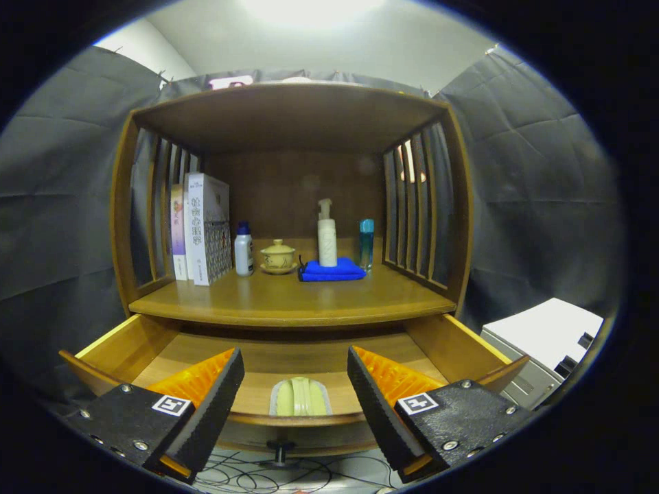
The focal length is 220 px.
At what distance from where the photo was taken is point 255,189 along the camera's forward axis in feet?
1.867

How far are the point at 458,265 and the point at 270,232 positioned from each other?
18.25 inches

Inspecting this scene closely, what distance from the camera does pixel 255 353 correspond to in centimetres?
33.0

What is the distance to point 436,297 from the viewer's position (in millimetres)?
347

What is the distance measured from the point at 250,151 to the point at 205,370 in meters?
0.605

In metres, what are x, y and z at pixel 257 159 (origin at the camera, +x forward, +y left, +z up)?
(0.559, 0.190, 0.283)

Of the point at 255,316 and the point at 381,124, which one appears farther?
the point at 381,124

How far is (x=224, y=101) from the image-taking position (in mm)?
264

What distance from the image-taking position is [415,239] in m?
0.459

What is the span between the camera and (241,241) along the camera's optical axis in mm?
452

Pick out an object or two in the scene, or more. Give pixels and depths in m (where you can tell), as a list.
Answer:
- folded blue cloth [333,271]: 0.462 m
- small white bottle [243,250]: 0.455 m
- white box [541,337]
- saucer [279,271]: 0.481 m
- pump bottle [327,237]: 0.527 m
- teal bottle [366,243]: 0.535 m

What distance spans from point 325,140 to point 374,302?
1.426ft

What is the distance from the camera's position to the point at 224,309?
0.935 feet

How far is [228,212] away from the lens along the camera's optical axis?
51.8cm

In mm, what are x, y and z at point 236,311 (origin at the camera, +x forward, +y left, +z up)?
(283, 128, -103)

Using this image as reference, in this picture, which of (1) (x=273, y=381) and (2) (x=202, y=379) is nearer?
(2) (x=202, y=379)

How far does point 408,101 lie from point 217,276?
54.1cm
